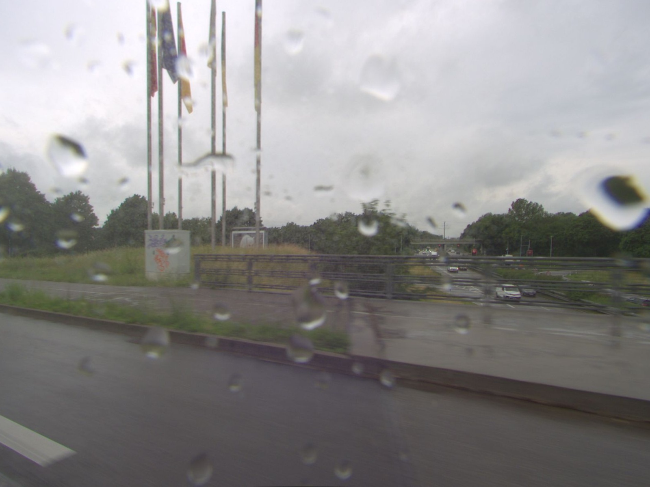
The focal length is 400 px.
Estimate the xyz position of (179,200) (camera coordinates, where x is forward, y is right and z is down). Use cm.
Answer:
(3143, -1171, -334)

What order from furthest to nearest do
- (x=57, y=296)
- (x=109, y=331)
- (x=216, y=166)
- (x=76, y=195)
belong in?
(x=76, y=195) → (x=216, y=166) → (x=57, y=296) → (x=109, y=331)

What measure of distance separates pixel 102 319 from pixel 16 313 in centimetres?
375

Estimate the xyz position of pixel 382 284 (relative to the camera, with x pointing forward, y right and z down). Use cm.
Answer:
(1221, 173, 119)

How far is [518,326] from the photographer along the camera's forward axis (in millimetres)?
6949

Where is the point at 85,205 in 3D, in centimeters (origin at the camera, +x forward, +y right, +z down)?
(6902, -4282, -662)

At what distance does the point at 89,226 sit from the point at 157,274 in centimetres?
6182

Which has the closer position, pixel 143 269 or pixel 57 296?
pixel 57 296

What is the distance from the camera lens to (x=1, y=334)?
22.6ft

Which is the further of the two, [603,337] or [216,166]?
[216,166]

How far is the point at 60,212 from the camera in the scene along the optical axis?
69.3m

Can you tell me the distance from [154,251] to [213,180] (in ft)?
32.1

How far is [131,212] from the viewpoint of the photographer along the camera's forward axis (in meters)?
74.0

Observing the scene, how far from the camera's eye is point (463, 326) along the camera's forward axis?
22.6ft

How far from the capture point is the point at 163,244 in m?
15.9

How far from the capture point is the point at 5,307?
9.99 m

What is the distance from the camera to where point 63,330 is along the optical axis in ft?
24.0

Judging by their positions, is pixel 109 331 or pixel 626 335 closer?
pixel 626 335

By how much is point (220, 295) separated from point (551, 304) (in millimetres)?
7673

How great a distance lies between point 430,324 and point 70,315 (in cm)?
765

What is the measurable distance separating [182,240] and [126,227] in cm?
6537

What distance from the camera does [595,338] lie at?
20.2 ft

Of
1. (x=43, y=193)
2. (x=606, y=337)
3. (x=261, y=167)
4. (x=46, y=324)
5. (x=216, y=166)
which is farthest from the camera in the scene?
(x=43, y=193)
